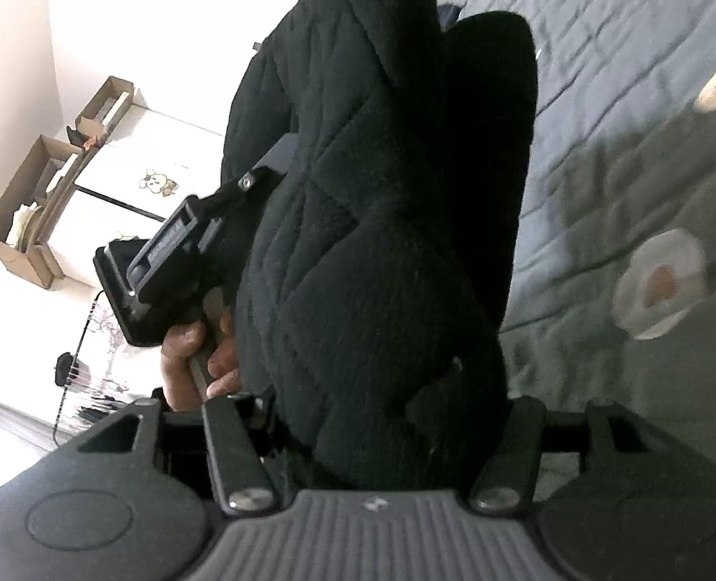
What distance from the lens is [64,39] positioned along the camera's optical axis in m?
1.803

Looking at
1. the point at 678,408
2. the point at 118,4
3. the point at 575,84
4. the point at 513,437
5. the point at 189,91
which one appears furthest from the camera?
the point at 189,91

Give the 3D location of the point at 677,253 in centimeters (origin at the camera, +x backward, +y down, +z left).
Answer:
(-18.2, -1.9, -17.6)

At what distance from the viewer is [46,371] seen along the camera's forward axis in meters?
1.720

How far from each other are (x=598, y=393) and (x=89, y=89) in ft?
9.992

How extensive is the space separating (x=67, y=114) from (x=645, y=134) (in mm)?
3049

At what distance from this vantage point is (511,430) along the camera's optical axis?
7.9 cm

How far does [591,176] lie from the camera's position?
10.77 inches

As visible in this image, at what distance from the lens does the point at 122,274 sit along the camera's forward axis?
9.84 inches

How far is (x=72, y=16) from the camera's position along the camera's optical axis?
5.655 feet

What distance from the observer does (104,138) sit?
6.863 feet

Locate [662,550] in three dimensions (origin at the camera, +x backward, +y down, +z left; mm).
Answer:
(-37, 36, -40)

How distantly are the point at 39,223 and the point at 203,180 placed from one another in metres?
1.005

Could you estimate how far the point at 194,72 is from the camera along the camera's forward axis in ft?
7.306

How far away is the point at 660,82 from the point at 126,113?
9.232ft

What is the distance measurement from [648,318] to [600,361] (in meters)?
0.040

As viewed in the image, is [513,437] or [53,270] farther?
[53,270]

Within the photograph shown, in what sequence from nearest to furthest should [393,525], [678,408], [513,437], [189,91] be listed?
1. [393,525]
2. [513,437]
3. [678,408]
4. [189,91]

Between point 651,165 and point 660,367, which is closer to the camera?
point 660,367

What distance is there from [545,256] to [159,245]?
0.267 meters

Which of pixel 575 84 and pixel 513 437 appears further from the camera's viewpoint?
pixel 575 84

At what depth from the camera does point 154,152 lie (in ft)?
7.295

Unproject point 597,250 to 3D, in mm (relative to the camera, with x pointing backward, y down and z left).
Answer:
(-248, -25, -159)
